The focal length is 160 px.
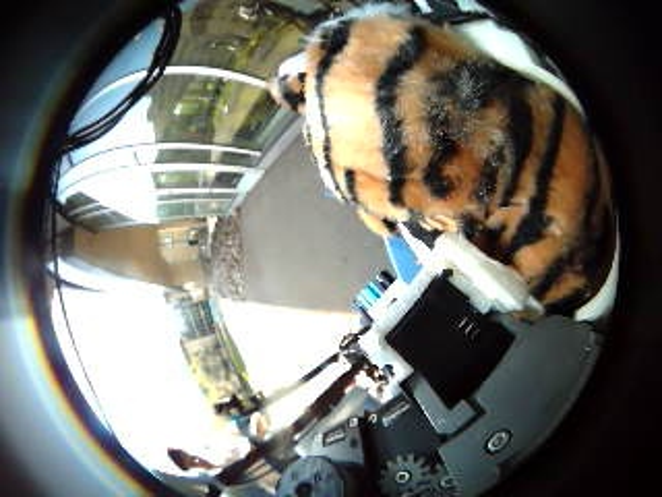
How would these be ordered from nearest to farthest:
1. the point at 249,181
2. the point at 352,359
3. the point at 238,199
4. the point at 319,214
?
1. the point at 352,359
2. the point at 319,214
3. the point at 249,181
4. the point at 238,199

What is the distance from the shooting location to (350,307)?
58.12 inches

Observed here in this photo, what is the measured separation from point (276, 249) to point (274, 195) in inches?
33.01

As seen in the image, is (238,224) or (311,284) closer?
(311,284)

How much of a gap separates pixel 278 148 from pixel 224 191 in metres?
1.76

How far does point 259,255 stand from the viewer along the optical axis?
9.558 feet

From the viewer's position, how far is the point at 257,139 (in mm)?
1797

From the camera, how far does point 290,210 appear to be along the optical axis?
2007 mm

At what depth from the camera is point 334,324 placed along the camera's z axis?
165.6 centimetres

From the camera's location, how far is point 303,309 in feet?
6.75

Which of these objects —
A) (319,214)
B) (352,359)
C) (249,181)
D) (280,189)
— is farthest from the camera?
(249,181)

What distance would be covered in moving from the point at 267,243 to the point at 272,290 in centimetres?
87.2

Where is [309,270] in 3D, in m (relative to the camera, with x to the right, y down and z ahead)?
(-0.240, 0.314, 1.866)

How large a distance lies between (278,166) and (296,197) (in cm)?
71.8

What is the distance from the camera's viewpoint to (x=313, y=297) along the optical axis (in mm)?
1865

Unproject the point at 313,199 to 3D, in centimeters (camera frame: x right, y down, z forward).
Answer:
(-17.4, -48.6, 168.3)

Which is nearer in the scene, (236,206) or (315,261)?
(315,261)

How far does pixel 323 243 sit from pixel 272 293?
67.12 inches

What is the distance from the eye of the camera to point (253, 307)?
11.818 feet

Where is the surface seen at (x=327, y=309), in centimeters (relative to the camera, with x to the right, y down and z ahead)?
(-1.5, 74.5, 170.8)

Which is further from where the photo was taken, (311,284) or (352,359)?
(311,284)

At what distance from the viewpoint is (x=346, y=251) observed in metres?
1.46

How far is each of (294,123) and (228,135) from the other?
2.965ft
